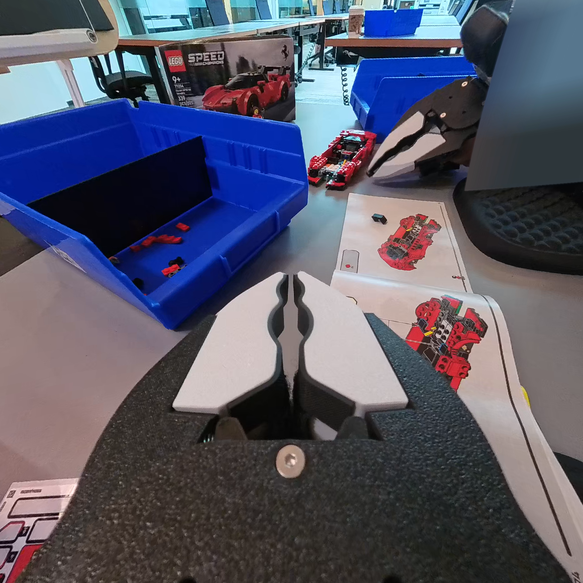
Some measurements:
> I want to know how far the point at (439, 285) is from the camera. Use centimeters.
23.1 cm
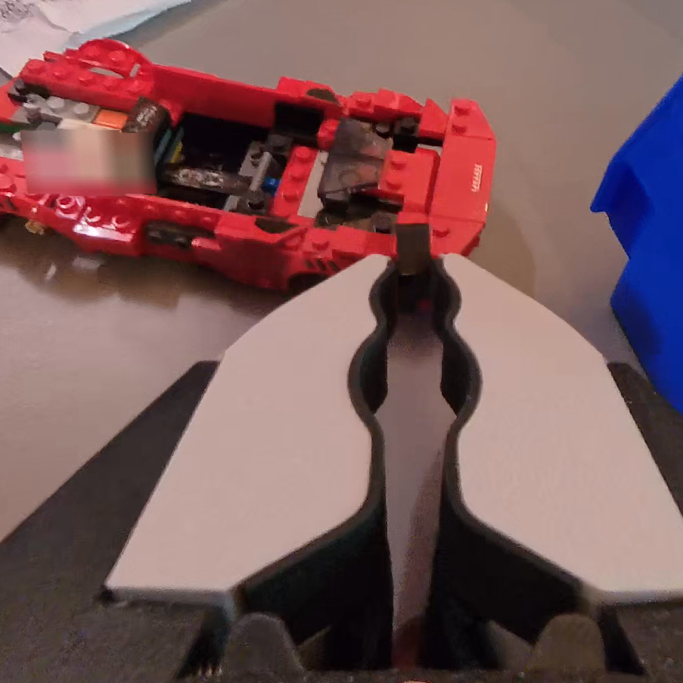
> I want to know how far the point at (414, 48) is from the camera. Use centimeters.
24.1 cm
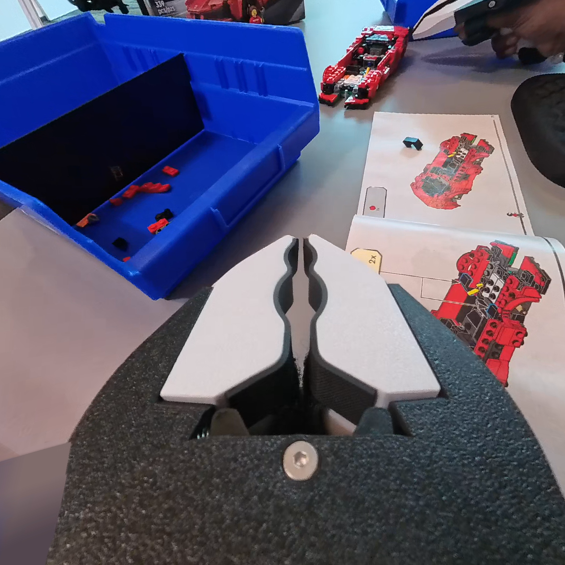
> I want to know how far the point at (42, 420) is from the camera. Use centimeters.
18.3 cm
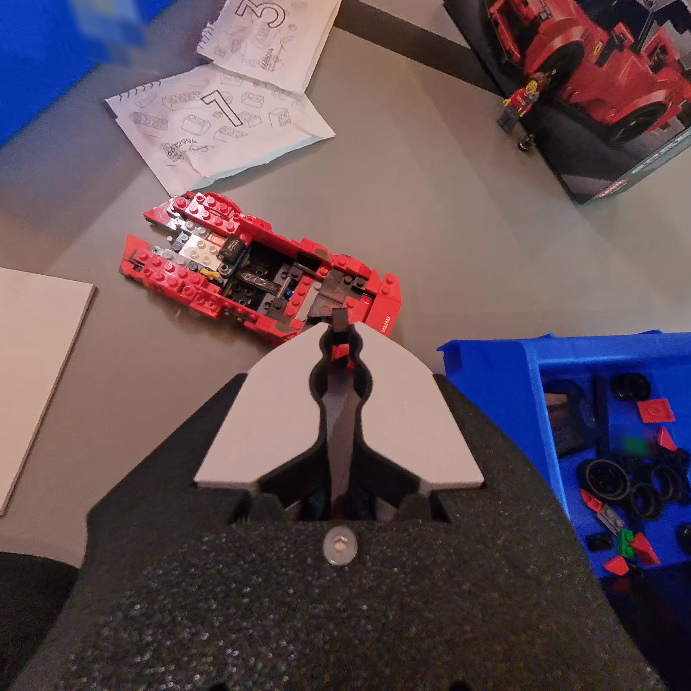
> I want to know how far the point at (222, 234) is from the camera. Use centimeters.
18.3 cm
